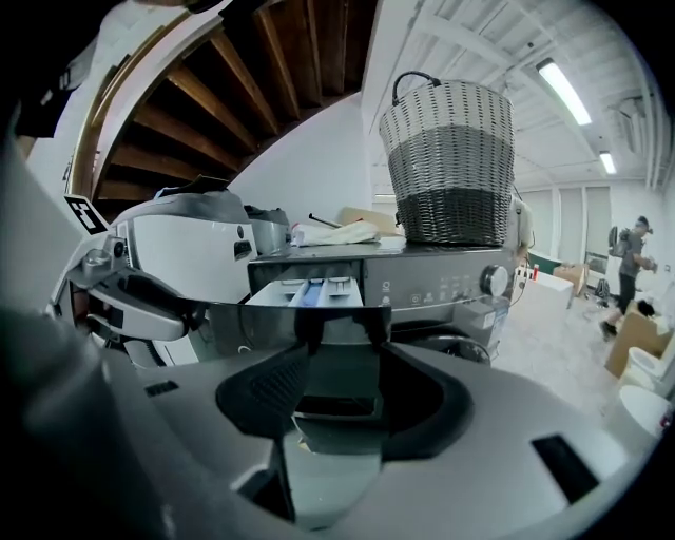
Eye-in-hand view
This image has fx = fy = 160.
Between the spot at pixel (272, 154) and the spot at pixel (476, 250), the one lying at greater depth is the spot at pixel (272, 154).
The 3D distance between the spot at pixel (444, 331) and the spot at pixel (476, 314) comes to 8.9 cm.
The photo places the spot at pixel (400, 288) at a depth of 25.0 cm.
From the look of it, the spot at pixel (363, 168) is 153.2 cm from the camera.
